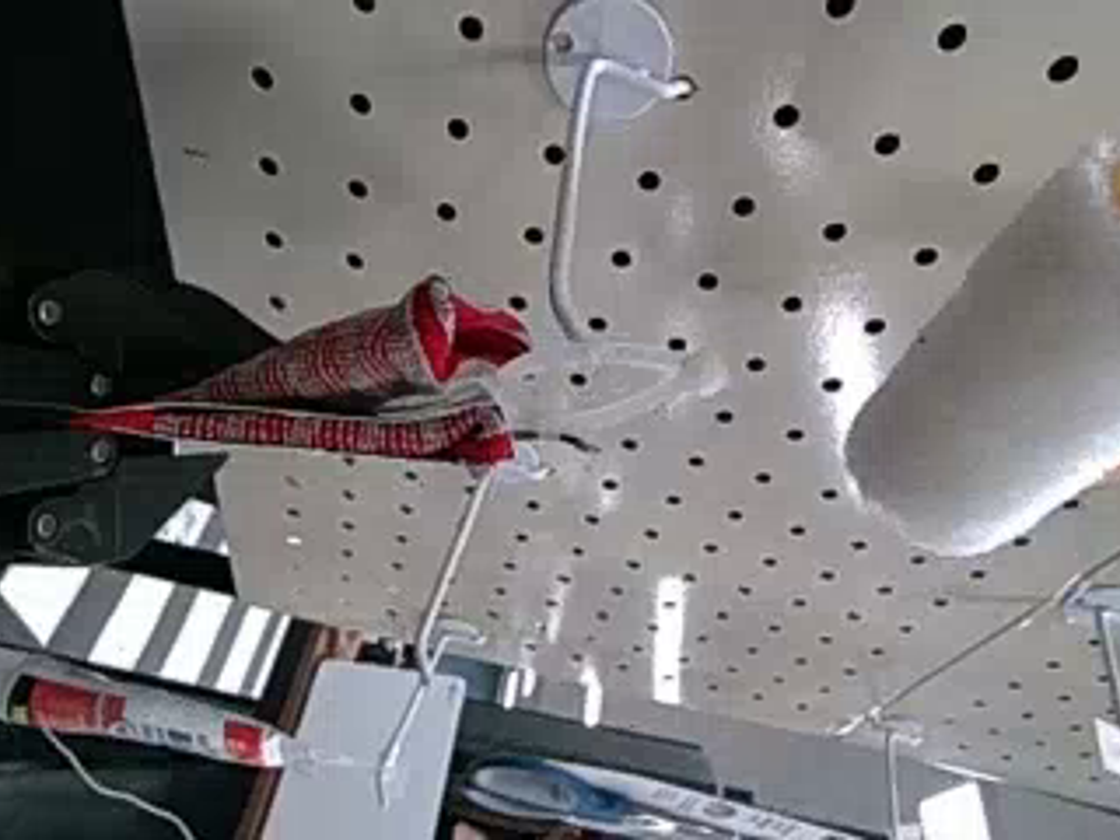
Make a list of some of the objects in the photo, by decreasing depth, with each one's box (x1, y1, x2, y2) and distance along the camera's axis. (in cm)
- white metal hook: [868, 718, 924, 840]; 48.0 cm
- white metal hook: [550, 56, 696, 343]; 15.2 cm

